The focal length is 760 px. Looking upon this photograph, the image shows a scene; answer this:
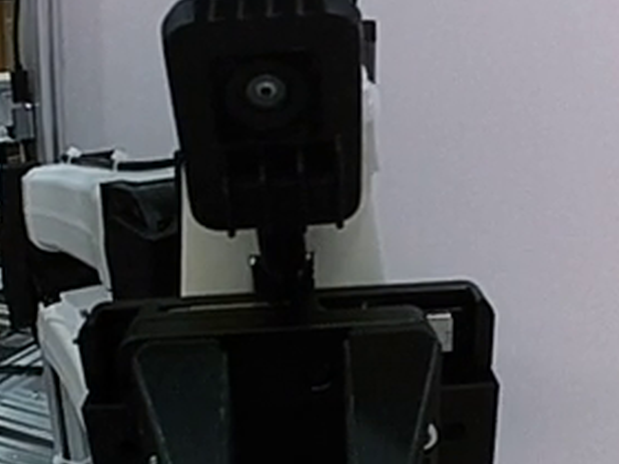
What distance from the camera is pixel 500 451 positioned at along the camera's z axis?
0.550 meters

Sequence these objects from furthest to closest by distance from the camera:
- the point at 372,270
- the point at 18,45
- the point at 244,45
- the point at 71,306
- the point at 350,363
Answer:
1. the point at 18,45
2. the point at 71,306
3. the point at 372,270
4. the point at 350,363
5. the point at 244,45

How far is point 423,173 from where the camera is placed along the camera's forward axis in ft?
1.743

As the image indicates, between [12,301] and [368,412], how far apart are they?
421 millimetres

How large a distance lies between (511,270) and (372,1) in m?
0.214

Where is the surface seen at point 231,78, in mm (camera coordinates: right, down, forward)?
(-14, -27, 132)

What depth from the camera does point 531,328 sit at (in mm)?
525

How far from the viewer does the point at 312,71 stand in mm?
133

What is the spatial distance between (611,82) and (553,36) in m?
0.049

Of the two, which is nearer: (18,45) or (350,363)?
(350,363)

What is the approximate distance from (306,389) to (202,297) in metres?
0.038

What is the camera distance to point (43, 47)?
1.972ft

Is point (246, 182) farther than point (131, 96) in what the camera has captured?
No

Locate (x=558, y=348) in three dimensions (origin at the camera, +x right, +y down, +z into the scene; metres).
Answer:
(0.180, 0.082, 0.521)

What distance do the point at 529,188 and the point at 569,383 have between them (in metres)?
0.145

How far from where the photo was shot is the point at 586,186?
49.3 centimetres

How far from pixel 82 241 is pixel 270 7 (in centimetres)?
30.7

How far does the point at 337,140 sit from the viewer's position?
14.1cm

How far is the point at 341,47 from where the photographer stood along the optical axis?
0.425 ft

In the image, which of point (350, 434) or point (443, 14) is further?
point (443, 14)

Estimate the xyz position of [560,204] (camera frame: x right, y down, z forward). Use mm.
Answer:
(172, -21, 501)

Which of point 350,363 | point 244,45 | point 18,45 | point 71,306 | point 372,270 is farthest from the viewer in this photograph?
point 18,45

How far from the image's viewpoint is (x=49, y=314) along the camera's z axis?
0.491 metres
